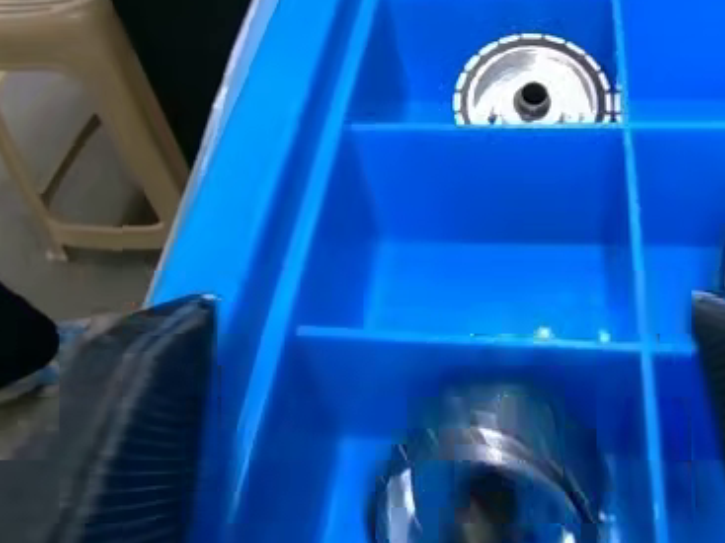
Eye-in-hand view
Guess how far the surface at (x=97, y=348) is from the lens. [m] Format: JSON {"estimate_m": 0.082}
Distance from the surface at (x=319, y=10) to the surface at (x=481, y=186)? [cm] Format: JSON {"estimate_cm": 4.8}
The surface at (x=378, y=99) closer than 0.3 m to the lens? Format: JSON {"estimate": true}
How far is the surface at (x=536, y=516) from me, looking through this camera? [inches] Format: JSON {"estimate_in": 4.4}
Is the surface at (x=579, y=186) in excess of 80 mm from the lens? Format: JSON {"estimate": true}
